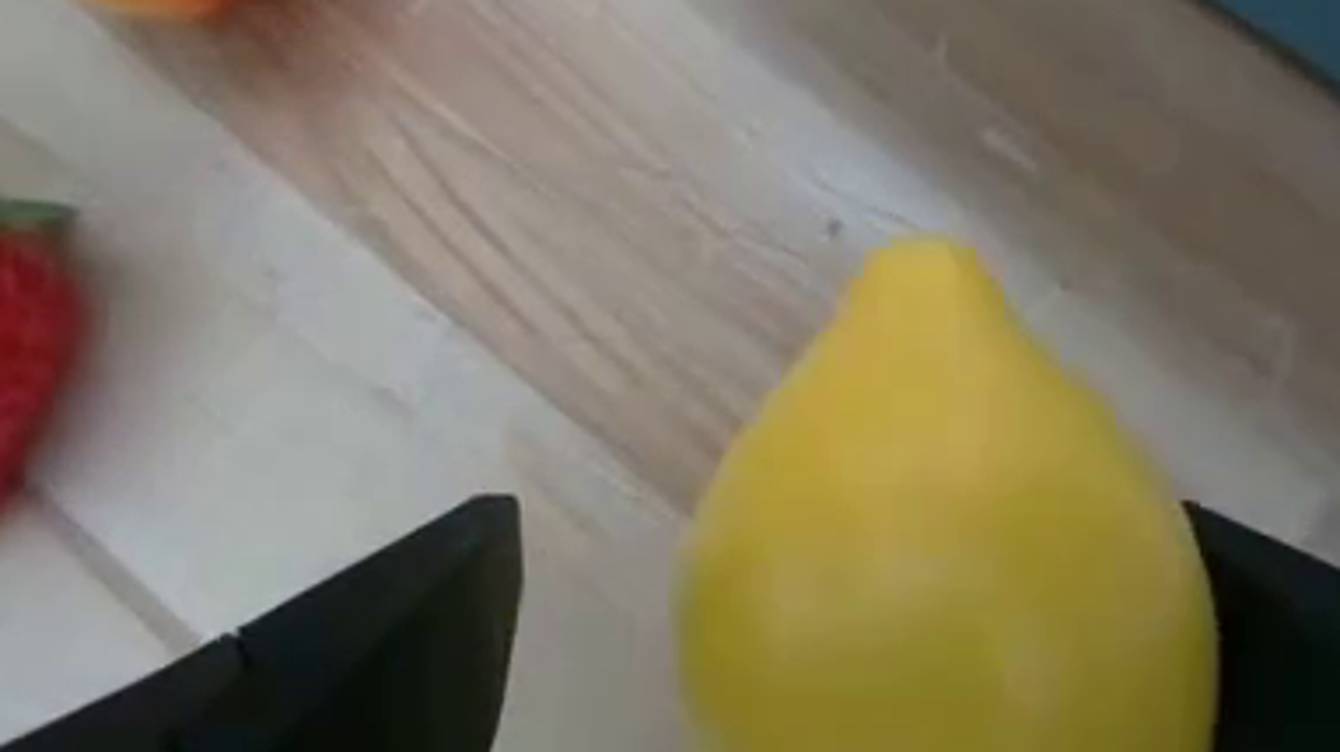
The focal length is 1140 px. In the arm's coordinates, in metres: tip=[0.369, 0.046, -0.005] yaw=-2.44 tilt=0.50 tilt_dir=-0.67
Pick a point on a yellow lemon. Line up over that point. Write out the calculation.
Yellow lemon: pixel (946, 610)
Where the gripper would land: (835, 541)
Offset right in the image ≈ 0.007 m
Offset up in the image ≈ -0.004 m
Image right, in the arm's axes = (cos(yaw), sin(yaw)) = (cos(-2.44), sin(-2.44)) = (-0.764, -0.645)
Image up, in the arm's axes = (-sin(yaw), cos(yaw)) = (0.645, -0.764)
Move = offset right × image right + offset up × image up = 0.007 × (-0.764, -0.645) + (-0.004) × (0.645, -0.764) = (-0.008, -0.001) m
New position = tip + move = (0.369, 0.046) + (-0.008, -0.001) = (0.361, 0.045) m
Length of the move = √((-0.008)² + (-0.001)²) = 0.008 m
Lined up before moving (within 0.02 m)? 0.008 < 0.02, so yes
